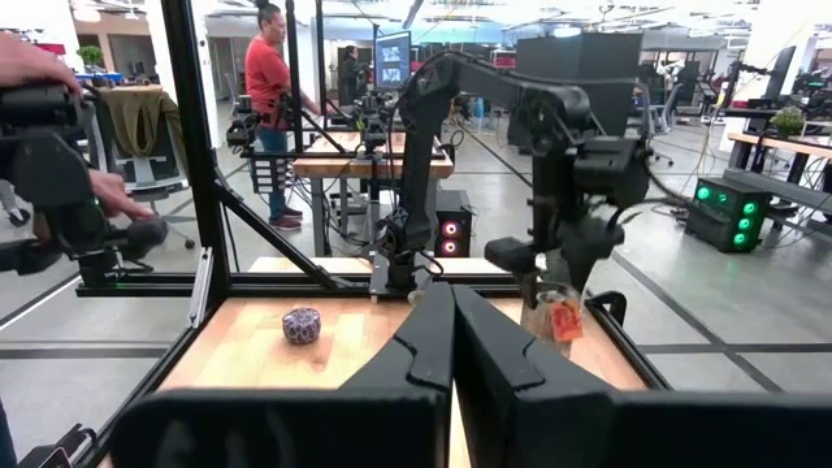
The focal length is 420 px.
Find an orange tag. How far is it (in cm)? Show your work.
Location: (567, 324)
Endpoints: (565, 300), (568, 341)
Size in the image = sqrt((568 - 565)^2 + (341 - 300)^2) = 41 px
True size ≈ 5.6 cm
Depth = focal length * true size / size in the image = 420 * 5.6 / 41 = 57.4 cm
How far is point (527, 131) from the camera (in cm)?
51.8
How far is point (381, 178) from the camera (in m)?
2.085
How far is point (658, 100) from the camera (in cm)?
528.7
